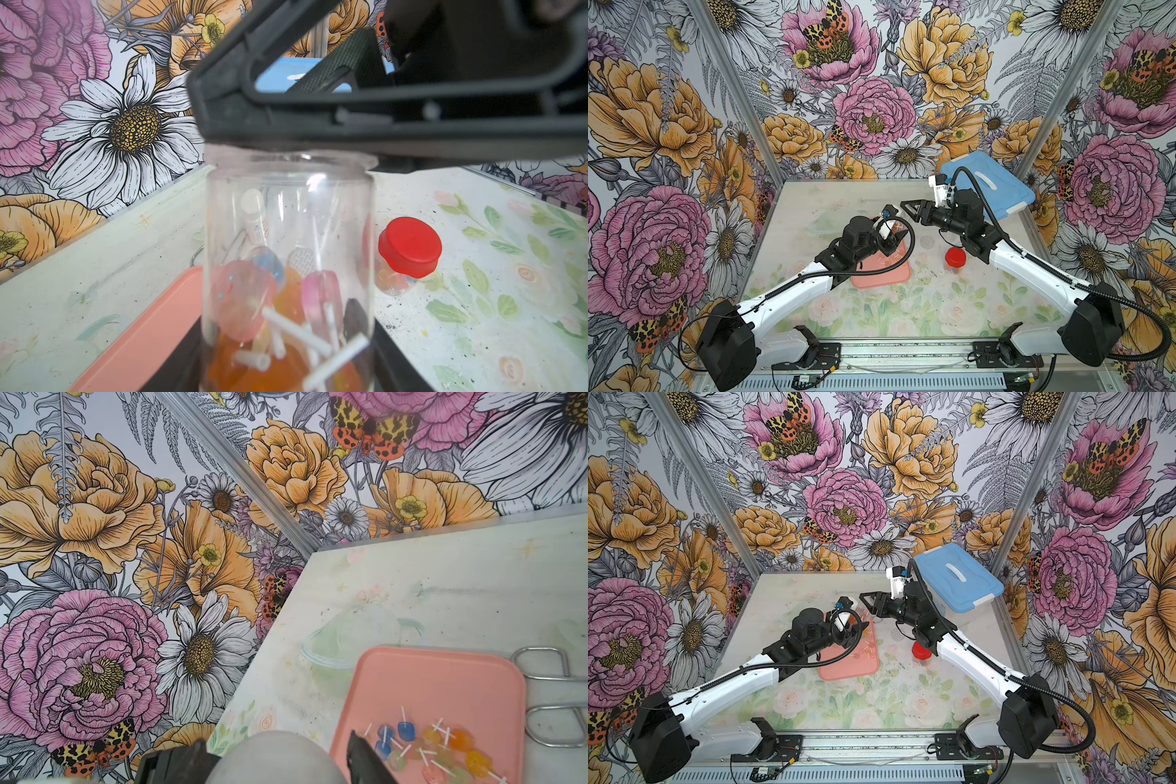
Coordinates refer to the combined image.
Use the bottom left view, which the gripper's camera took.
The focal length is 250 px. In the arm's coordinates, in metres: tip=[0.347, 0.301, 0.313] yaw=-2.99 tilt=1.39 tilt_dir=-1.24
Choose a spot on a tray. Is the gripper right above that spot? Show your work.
Tray: at (435, 680)
Where the gripper would land: (282, 748)
Gap right in the picture ≈ 0.014 m
Gap up in the picture ≈ 0.168 m
Picture right, in the arm's axes = (cos(yaw), sin(yaw)) = (cos(-2.99), sin(-2.99)) = (-0.989, -0.151)
Picture up, in the arm's axes = (-sin(yaw), cos(yaw)) = (0.151, -0.989)
Move = gap right · picture right + gap up · picture up = 0.014 · (-0.989, -0.151) + 0.168 · (0.151, -0.989) = (0.012, -0.168) m
New position = tip + move = (0.347, 0.301) + (0.012, -0.168) = (0.359, 0.133) m
Length of the move = √(0.012² + (-0.168)²) = 0.168 m
Lined up (within 0.02 m)? 0.168 ≥ 0.02, so no
